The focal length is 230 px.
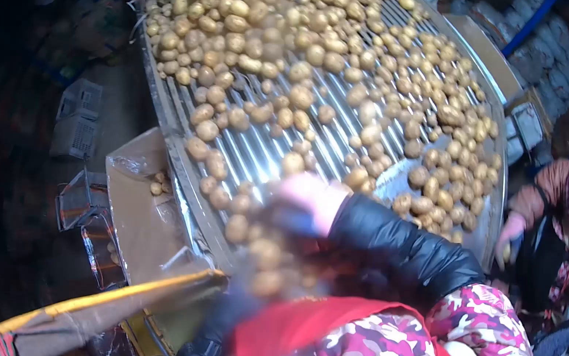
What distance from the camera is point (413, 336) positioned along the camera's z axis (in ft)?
0.50

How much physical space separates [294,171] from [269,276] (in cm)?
21.9

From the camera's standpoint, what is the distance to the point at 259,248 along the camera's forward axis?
379 millimetres

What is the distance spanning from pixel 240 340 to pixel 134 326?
32.18 inches

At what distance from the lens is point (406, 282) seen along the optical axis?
288 mm

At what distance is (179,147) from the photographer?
509 mm

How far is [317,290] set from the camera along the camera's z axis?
0.47 metres

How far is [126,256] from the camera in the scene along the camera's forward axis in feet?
1.74

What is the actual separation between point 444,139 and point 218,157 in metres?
0.61

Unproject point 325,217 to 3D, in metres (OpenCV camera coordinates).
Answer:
(0.061, 0.059, 0.330)

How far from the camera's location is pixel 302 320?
236 mm

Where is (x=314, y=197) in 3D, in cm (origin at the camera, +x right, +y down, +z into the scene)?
(4.6, 2.9, 33.7)

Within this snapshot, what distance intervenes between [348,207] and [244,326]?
0.23 metres

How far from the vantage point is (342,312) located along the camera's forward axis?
0.23m

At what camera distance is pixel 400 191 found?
20.38 inches

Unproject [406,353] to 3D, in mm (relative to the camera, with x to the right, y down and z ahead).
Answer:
(106, 151, 130)
